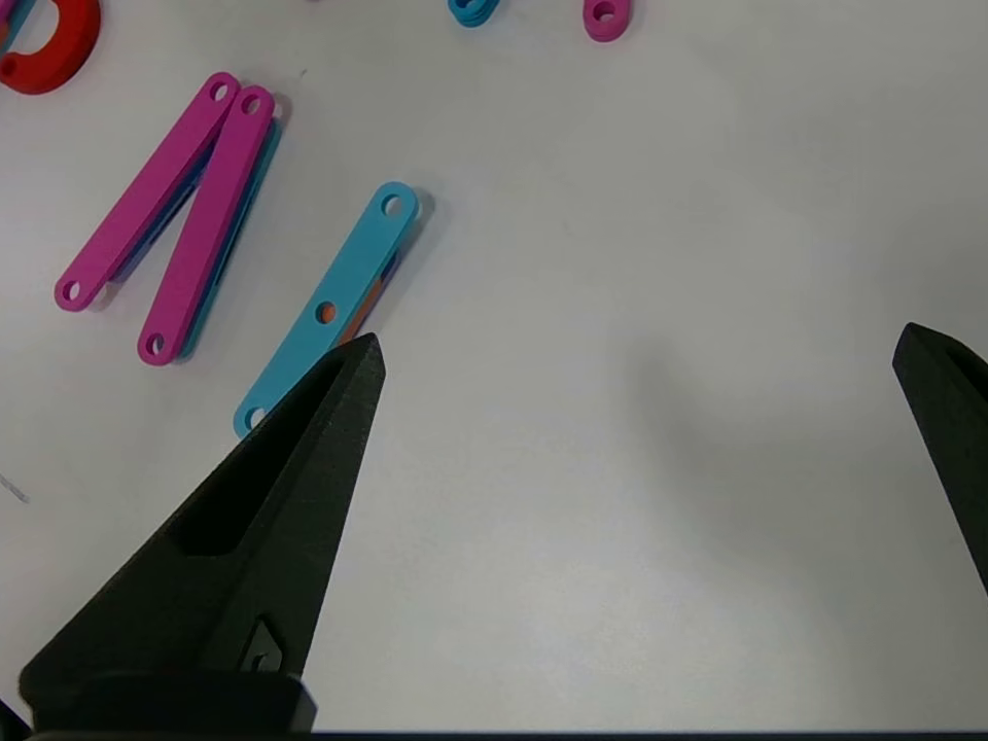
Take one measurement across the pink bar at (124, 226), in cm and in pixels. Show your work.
Physical size ≈ 12.8 cm
Opposite edges: (64, 308), (235, 78)
Size in the image = sqrt((235 - 64)^2 + (308 - 78)^2) = 287 px
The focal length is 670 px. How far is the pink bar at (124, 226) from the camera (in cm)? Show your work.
Distance from the camera = focal length * physical size / size in the image = 670 * 12.8 / 287 = 29.9 cm
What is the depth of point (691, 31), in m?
0.260
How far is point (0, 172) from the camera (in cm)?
33.9
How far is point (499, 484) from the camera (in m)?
0.246
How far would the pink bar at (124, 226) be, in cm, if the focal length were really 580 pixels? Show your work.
Distance from the camera = focal length * physical size / size in the image = 580 * 12.8 / 287 = 25.9 cm
